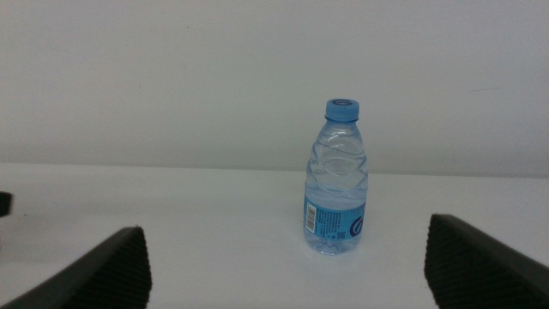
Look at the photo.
Who is nearer to the camera, the point at (503, 199) or the point at (147, 112)?
(A) the point at (503, 199)
(B) the point at (147, 112)
A

Who is nearer to the camera, the point at (272, 235) or the point at (151, 179)?
(A) the point at (272, 235)
(B) the point at (151, 179)
A

Say the depth of the point at (437, 51).
(A) 31.9 cm
(B) 58.1 cm
B

distance from camera to the point at (190, 22)?
(A) 30.6 cm
(B) 57.6 cm
B

What's the distance to the point at (223, 51) from the camera position?
(A) 19.1 cm
(B) 27.9 cm
(C) 59.2 cm
(D) 40.6 cm
C

How far is the point at (437, 51) located from the point at (272, 235)?
(A) 65.9 cm
(B) 11.8 cm
(C) 20.9 cm
(D) 37.1 cm
D

